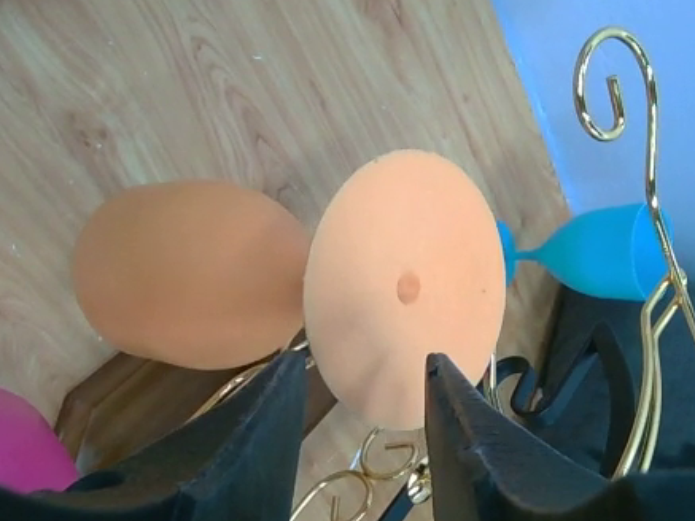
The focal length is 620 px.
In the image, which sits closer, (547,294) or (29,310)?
(29,310)

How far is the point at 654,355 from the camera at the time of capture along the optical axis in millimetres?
260

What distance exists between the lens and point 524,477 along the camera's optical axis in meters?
0.073

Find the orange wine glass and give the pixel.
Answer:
[406, 288]

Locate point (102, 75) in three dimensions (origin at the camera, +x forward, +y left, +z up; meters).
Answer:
(0.386, 0.147, 0.111)

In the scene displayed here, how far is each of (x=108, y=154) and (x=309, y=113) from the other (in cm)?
15.9

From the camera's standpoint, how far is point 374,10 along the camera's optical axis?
0.530 meters

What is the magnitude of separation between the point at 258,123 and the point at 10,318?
0.681 feet

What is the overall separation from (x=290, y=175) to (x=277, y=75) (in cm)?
7.4

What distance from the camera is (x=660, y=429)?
50.6 centimetres

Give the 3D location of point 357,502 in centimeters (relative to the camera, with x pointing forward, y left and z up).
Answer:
(51.0, -0.8, -20.3)

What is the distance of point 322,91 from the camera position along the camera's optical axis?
0.493m

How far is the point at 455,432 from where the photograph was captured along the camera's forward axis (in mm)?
93

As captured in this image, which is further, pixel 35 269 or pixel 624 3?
pixel 624 3

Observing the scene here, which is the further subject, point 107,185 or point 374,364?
point 107,185

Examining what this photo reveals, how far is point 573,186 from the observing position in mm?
723

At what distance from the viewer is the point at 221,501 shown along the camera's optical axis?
75 mm
